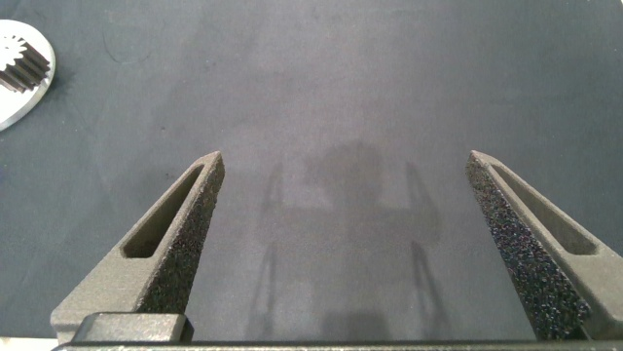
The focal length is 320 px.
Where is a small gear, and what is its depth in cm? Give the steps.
Pixel: (24, 64)
Edge pixels: (25, 41), (25, 90)
Apparent size = 90 - 41 = 49 px
Actual size: about 4.1 cm
Distance from the camera = focal length * actual size / apparent size = 320 * 4.1 / 49 = 26.8 cm
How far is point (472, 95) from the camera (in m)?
0.27
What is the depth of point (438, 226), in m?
0.23
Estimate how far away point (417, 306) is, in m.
0.21
